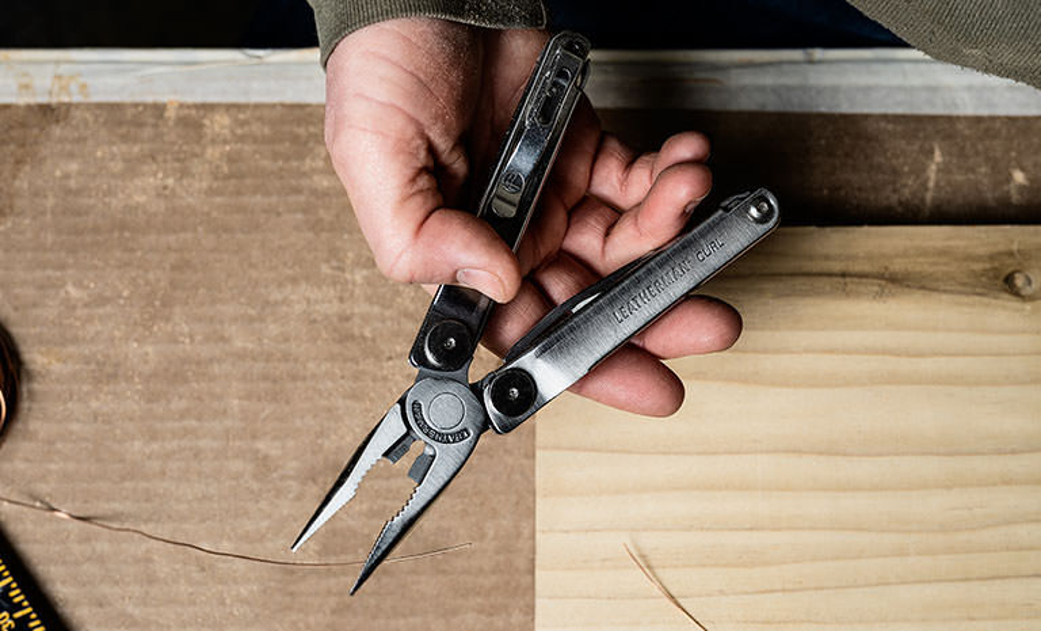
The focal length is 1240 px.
The estimate for the length of the stainless steel handle at pixel [621, 308] is 9.9 centimetres.
The estimated width of the stainless steel handle at pixel [621, 308] is 1.5 centimetres.
The stainless steel handle at pixel [621, 308] is at a depth of 34.5 centimetres.
